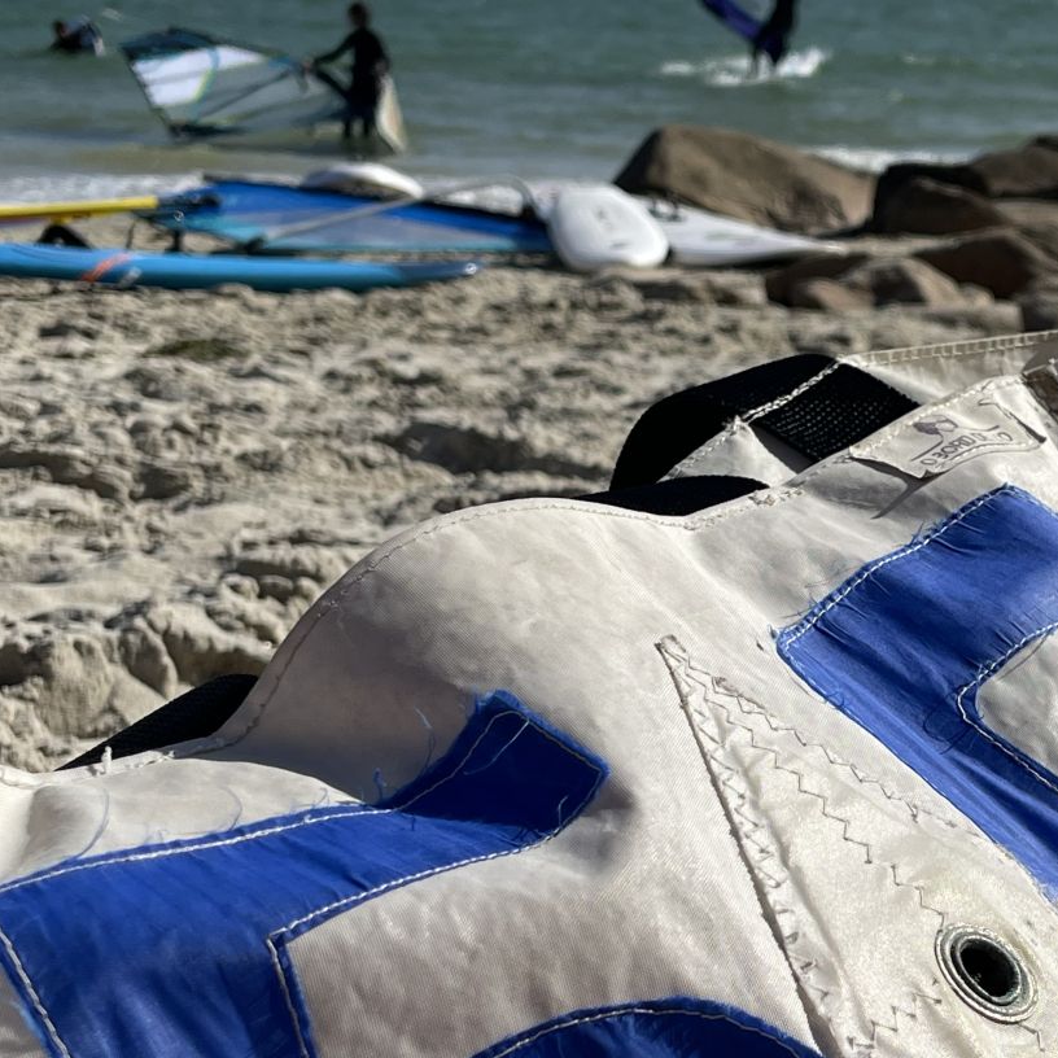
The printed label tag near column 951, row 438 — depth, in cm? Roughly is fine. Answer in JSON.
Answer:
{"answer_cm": 91}
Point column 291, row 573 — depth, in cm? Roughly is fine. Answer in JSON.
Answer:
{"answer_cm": 133}
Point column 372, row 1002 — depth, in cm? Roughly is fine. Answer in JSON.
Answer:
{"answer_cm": 66}
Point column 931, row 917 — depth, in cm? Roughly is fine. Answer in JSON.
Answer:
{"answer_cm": 72}
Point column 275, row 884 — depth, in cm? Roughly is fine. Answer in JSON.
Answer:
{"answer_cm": 68}
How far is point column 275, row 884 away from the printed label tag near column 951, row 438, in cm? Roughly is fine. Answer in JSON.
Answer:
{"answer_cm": 33}
